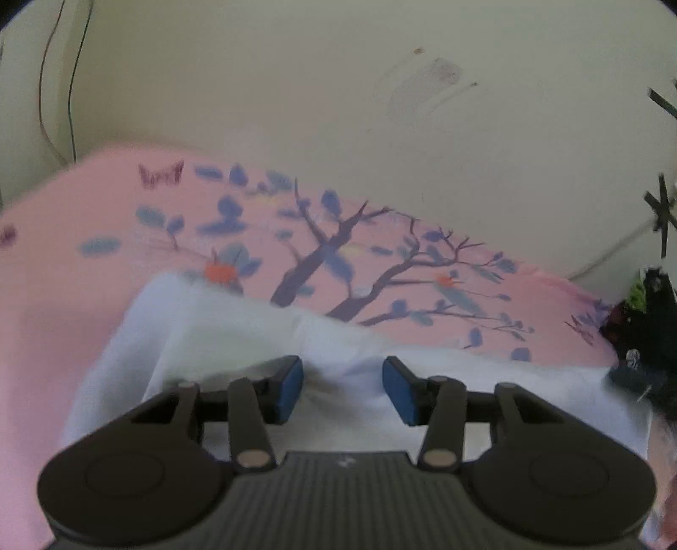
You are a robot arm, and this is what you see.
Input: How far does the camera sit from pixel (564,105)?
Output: The camera is separated from pixel (564,105) by 29.6 centimeters.
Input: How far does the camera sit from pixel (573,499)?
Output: The camera is separated from pixel (573,499) by 4.0 centimeters.
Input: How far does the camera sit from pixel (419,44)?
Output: The camera is separated from pixel (419,44) by 27.8 centimeters.
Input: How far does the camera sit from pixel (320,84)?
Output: The camera is separated from pixel (320,84) by 31.8 centimeters.
